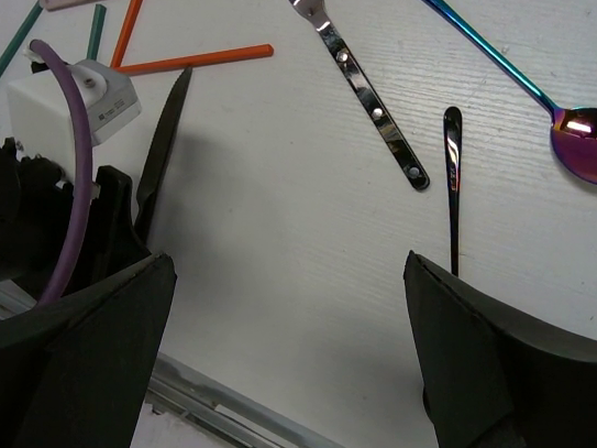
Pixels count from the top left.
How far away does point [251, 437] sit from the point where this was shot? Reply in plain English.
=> The camera is separated from point [251, 437] by 13.5 inches.
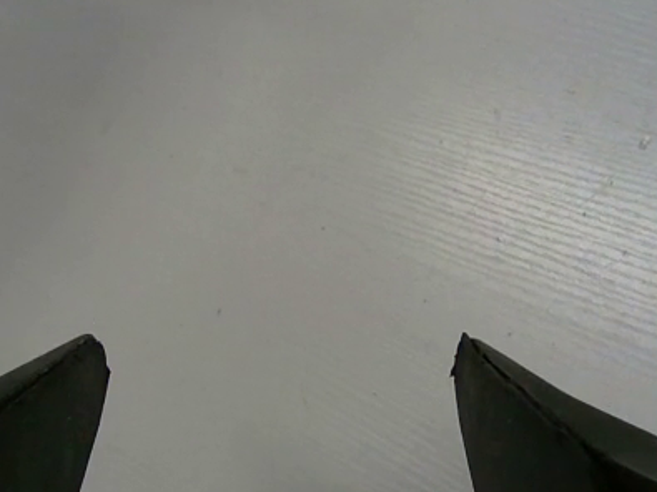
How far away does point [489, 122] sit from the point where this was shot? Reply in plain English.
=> The camera is separated from point [489, 122] by 12.3 inches.
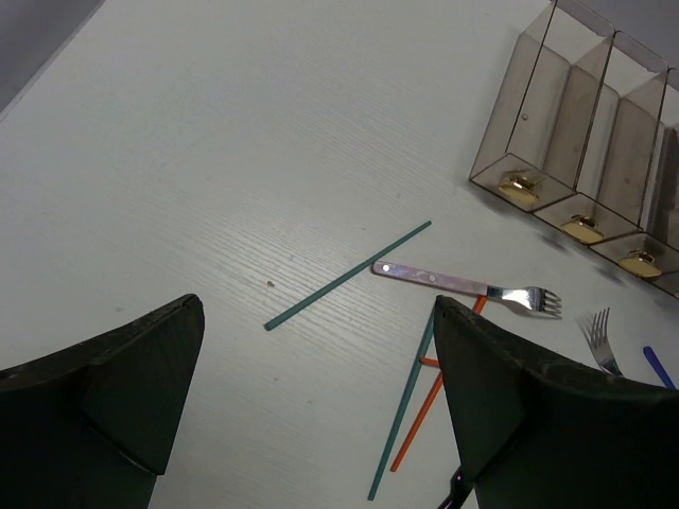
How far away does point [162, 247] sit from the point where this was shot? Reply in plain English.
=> The camera is separated from point [162, 247] by 13.5 inches.
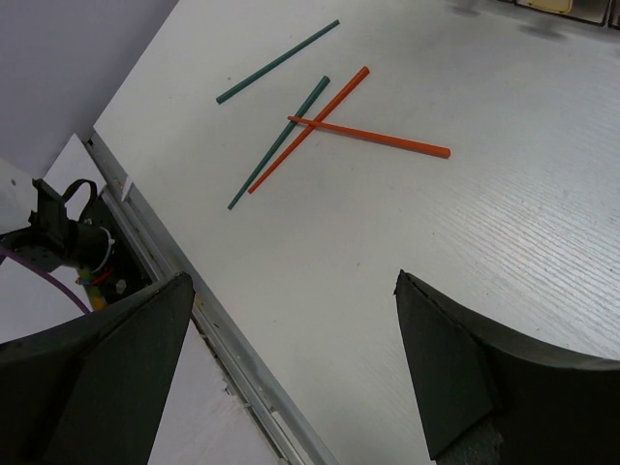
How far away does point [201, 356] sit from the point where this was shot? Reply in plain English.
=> The camera is separated from point [201, 356] by 16.0 inches.
